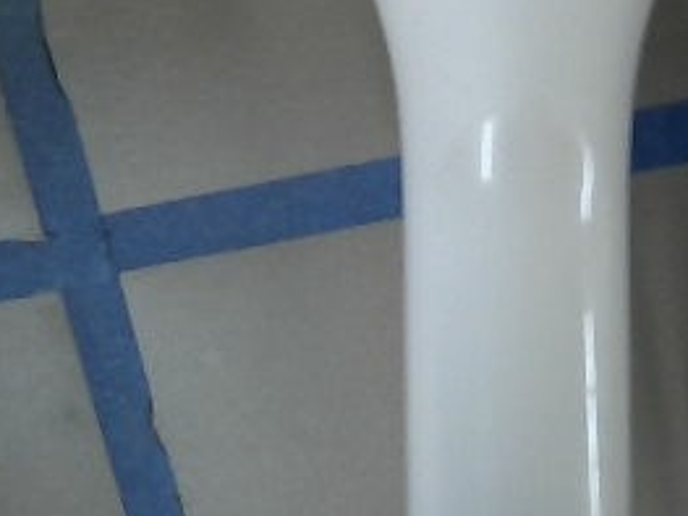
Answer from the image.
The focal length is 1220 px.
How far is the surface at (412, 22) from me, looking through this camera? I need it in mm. It's roughly 121 mm from the lens.
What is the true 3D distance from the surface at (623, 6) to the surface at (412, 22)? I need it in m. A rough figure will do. Roughly 0.02 m in a straight line.
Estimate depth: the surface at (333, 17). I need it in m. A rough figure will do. It's about 0.19 m away.
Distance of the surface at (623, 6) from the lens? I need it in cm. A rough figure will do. That's 12 cm.
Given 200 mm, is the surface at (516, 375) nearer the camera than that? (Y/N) Y
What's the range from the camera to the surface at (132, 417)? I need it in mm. It's roughly 205 mm from the lens.
